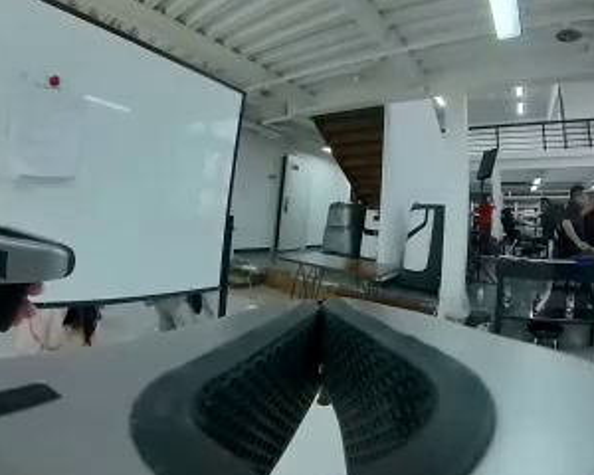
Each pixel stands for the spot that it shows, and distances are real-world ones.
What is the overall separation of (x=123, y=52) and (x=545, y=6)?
2938 millimetres

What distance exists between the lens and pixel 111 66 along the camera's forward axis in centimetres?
80.3

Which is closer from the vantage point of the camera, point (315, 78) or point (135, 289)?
point (135, 289)

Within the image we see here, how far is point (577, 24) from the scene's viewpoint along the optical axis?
1519 mm

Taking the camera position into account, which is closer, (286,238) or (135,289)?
(135,289)

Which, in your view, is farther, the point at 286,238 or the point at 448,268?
the point at 286,238

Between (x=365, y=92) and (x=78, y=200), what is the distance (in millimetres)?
3549

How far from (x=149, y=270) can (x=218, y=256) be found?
329 mm

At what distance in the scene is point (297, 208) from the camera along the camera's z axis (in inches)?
233.73

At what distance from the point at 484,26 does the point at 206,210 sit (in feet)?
9.060

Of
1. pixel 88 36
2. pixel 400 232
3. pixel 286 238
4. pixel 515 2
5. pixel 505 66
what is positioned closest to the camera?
pixel 88 36

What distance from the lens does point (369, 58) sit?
7.921 ft

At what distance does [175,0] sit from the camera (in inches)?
80.87

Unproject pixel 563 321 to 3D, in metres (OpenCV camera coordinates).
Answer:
(2.292, 0.906, 2.157)

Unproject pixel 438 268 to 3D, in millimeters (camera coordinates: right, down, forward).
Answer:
(1646, 421, 3392)

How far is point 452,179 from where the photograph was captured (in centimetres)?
294.0

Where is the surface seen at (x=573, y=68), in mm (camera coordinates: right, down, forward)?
(2781, -1500, 1935)

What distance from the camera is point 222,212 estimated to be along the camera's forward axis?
1.324 metres

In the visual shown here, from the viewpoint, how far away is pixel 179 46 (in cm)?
262.7

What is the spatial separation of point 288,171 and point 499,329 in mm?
4408

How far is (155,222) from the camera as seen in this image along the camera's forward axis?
3.509 ft

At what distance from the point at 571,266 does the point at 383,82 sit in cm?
289.8

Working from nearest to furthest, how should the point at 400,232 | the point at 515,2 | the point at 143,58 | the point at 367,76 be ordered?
the point at 143,58, the point at 515,2, the point at 367,76, the point at 400,232
